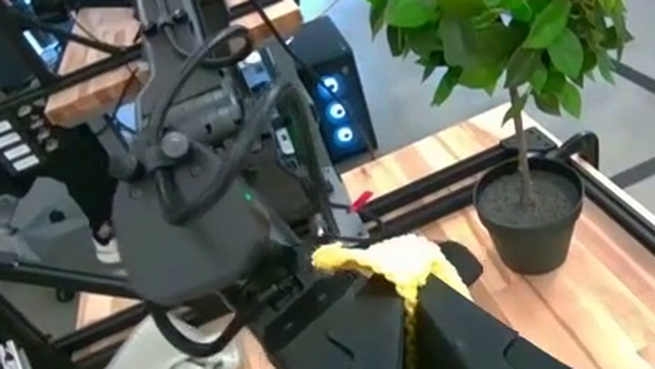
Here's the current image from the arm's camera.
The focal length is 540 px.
### Which is farther away in this picture, the spot at pixel (465, 224) or the spot at pixel (239, 232)? Answer in a sentence.
Of the two, the spot at pixel (465, 224) and the spot at pixel (239, 232), the farther is the spot at pixel (465, 224).

### The spot at pixel (90, 364) vs the spot at pixel (406, 316): is the first one nearer the camera? (yes/no)
No

### Need the farther of the spot at pixel (171, 219) and the spot at pixel (566, 293) from the camera. Answer in a sentence.
From the camera's viewpoint, the farther of the spot at pixel (171, 219) and the spot at pixel (566, 293) is the spot at pixel (566, 293).

### The spot at pixel (594, 212): more than 400 mm from the lens or not? (yes/no)
Yes

### What is the direct line distance between the spot at pixel (566, 293) and the spot at pixel (171, 219)? Answer in a sentence.
As the crow flies, the spot at pixel (566, 293) to the spot at pixel (171, 219) is 501 mm.

